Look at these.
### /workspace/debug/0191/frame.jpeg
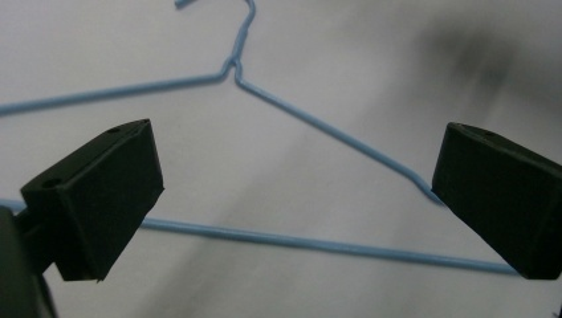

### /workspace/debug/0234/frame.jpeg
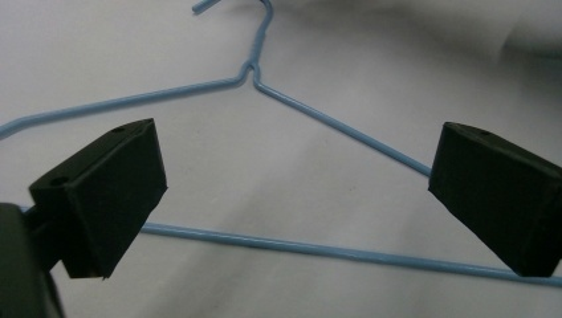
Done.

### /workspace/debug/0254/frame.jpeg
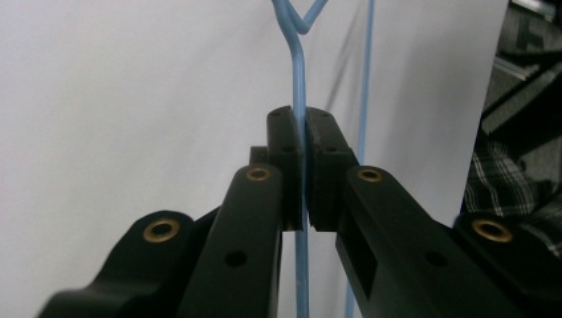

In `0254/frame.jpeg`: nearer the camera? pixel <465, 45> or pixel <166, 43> Pixel <166, 43>
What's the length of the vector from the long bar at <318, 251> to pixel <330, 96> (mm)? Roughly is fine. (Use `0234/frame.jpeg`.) 101 mm
